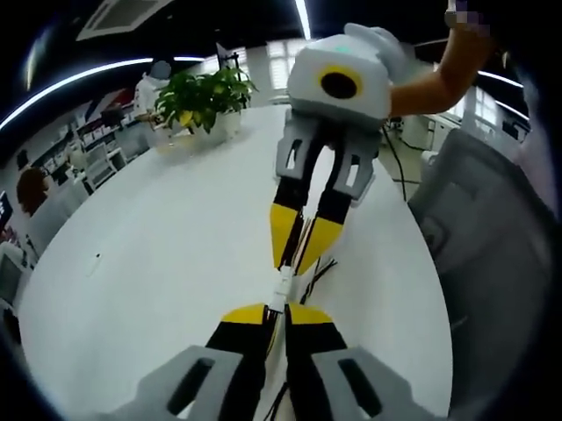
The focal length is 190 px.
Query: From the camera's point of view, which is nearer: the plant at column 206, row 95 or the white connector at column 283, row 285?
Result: the white connector
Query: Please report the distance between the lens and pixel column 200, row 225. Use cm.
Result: 29cm
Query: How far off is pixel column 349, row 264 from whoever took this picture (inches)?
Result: 8in
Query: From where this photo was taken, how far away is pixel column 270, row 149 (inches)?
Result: 21in
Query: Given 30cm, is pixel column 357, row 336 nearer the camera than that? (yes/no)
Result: yes
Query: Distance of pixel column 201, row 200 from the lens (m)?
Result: 0.35m
